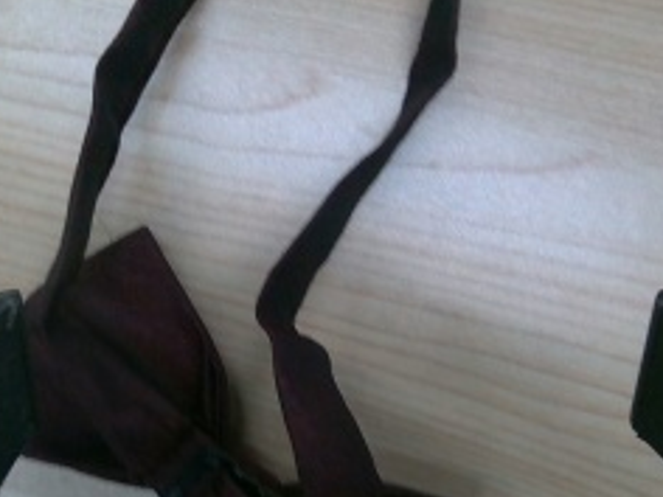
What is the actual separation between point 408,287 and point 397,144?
1.29 inches

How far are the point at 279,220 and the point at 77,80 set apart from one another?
58 millimetres

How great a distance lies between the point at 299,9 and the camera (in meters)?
0.141

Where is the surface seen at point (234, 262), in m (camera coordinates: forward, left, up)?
(0.141, 0.023, -0.003)

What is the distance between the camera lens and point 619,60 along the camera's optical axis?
0.470 feet

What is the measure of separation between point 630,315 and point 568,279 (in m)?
0.016

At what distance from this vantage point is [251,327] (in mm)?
141

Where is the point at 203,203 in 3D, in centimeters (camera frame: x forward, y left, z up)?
(14.1, 3.0, 1.0)

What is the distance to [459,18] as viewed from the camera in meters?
0.142

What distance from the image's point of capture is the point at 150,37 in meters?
0.140

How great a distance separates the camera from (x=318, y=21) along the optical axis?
141 millimetres

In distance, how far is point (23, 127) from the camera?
5.48 inches

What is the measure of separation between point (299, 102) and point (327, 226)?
0.095ft

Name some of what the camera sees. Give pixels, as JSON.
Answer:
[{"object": "bow tie", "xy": [147, 355]}]

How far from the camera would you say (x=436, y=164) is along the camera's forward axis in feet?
0.467
